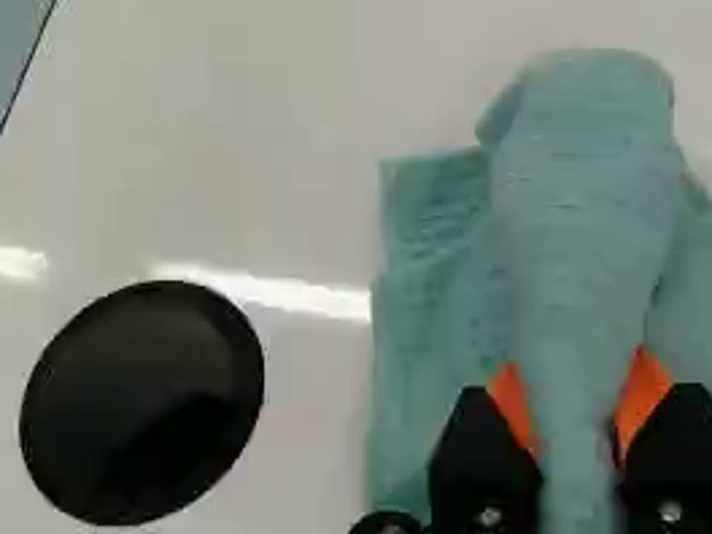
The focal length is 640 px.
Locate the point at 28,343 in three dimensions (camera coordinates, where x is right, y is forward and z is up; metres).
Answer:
(-0.119, 0.299, -0.029)

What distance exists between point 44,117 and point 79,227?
6.0 cm

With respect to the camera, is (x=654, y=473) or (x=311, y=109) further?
(x=311, y=109)

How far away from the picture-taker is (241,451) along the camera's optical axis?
0.258m

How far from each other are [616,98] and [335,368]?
0.148 m

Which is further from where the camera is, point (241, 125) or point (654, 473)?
point (241, 125)

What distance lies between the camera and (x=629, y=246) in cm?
13.4

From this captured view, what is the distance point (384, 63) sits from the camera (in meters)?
0.294

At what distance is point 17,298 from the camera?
30.7cm

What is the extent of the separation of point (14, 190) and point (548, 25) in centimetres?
23.6

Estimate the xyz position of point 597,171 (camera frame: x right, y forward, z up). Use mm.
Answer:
(56, 145, 23)

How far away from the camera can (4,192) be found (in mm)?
327

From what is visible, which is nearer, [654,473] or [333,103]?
[654,473]

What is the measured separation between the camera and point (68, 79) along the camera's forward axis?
339mm

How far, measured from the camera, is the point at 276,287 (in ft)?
0.901

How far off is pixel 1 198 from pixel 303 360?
0.152 metres

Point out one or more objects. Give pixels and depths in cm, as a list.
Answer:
- round black disc [141,403]: 27.4 cm
- green towel [591,200]: 14.0 cm

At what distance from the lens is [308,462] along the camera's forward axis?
249 millimetres
